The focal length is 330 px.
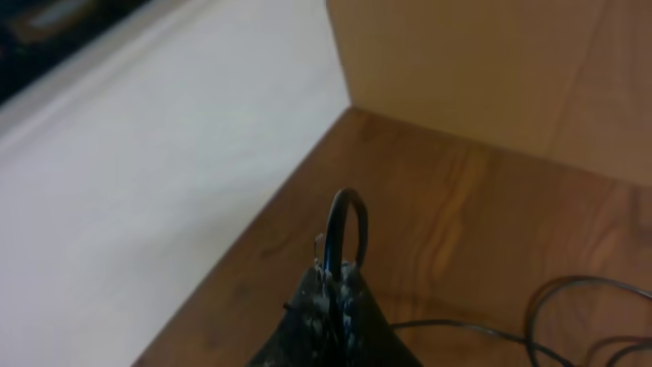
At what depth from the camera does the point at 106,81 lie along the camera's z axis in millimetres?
392

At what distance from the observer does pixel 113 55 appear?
1.316 ft

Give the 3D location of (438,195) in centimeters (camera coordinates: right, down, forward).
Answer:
(20.9, 2.4, 59.7)

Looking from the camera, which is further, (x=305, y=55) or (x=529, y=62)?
(x=305, y=55)

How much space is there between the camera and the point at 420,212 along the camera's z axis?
0.585m

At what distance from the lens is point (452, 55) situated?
1.768 ft

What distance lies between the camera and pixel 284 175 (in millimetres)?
687

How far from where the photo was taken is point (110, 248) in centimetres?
45.3

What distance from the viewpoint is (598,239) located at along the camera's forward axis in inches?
18.94

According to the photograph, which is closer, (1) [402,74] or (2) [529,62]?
(2) [529,62]

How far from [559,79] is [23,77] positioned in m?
0.700

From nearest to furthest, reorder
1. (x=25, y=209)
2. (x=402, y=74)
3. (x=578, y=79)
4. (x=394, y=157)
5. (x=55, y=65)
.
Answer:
1. (x=25, y=209)
2. (x=55, y=65)
3. (x=578, y=79)
4. (x=402, y=74)
5. (x=394, y=157)

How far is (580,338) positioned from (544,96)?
33.6 centimetres

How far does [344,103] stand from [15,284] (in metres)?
0.639

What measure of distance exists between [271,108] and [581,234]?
0.537 meters

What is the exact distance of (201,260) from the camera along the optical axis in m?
0.586

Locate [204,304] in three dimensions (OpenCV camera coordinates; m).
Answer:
(-0.209, 0.215, 0.579)

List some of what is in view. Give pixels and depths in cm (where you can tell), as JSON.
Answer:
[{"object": "gripped cable", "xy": [347, 196]}, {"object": "tan board", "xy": [489, 70], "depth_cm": 51.8}]
